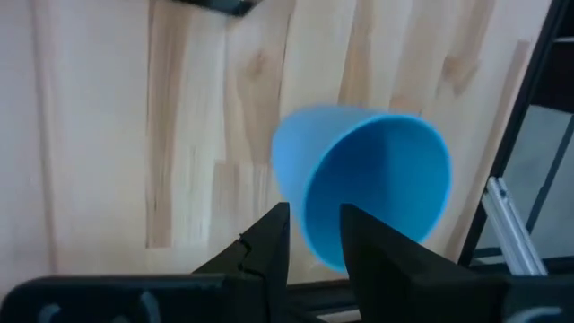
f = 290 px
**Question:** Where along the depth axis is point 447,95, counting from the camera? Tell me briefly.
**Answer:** About 264 millimeters from the camera.

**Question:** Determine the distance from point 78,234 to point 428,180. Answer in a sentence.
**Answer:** I get 207 millimeters.

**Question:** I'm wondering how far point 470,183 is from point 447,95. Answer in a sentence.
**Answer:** It's about 98 millimeters.

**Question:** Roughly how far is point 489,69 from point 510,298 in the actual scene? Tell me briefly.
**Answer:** Estimated: 307 millimeters.

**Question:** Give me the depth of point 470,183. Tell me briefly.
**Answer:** Somewhere near 298 millimeters.

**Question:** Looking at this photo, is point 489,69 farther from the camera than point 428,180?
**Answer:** Yes.

